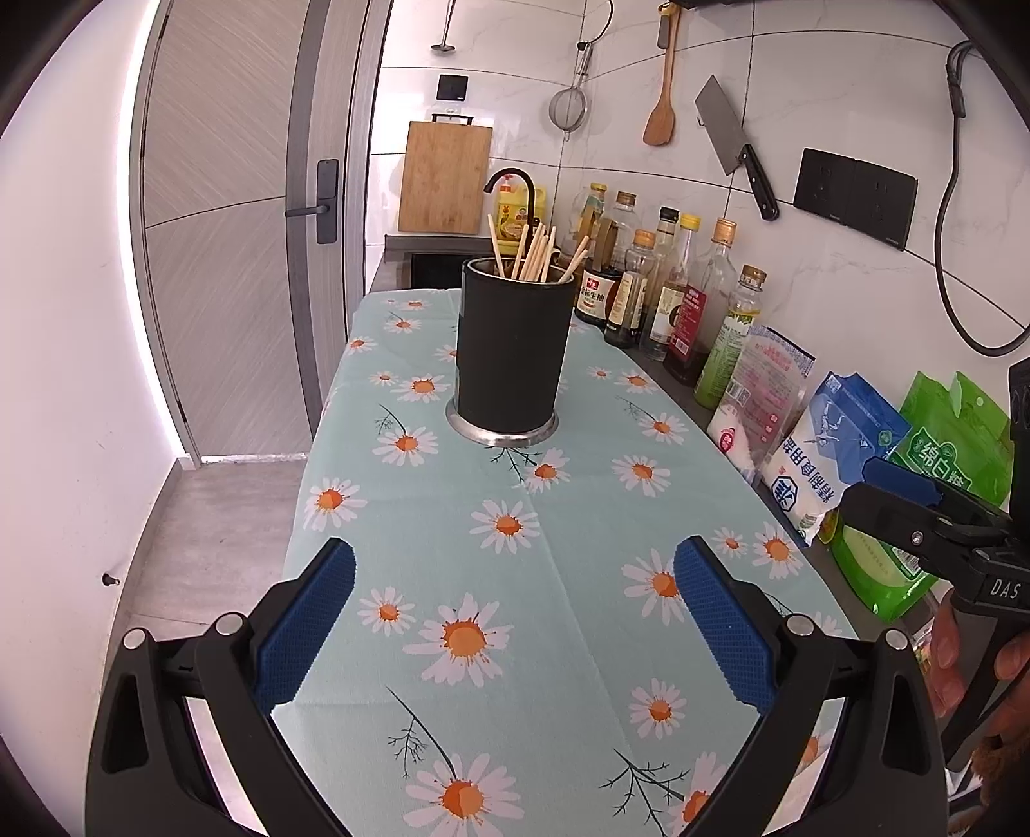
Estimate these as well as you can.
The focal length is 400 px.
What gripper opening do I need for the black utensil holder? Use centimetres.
approx. 9.9cm
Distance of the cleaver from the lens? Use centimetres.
approx. 42.1cm
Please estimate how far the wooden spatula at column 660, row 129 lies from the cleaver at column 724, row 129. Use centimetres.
approx. 19.4cm
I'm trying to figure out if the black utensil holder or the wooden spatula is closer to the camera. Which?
the black utensil holder
